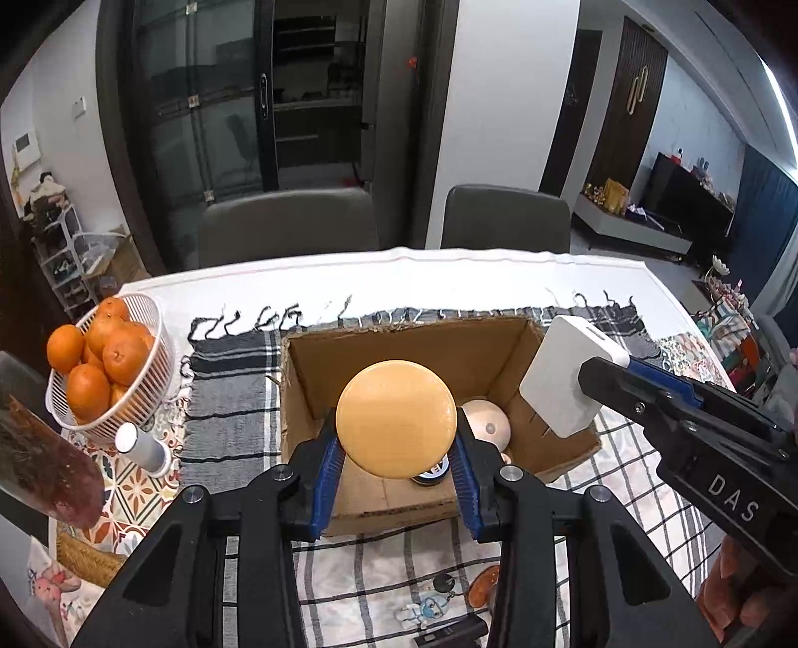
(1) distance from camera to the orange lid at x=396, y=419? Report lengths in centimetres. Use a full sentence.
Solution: The distance from the camera to the orange lid at x=396, y=419 is 9.4 cm.
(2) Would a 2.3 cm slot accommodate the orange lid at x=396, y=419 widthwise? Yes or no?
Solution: no
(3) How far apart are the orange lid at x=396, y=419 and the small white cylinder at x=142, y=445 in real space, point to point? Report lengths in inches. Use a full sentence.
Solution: The estimated distance from the small white cylinder at x=142, y=445 to the orange lid at x=396, y=419 is 13.0 in.
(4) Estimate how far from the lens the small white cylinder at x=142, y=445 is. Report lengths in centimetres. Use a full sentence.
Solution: The distance between the lens and the small white cylinder at x=142, y=445 is 23.9 cm.
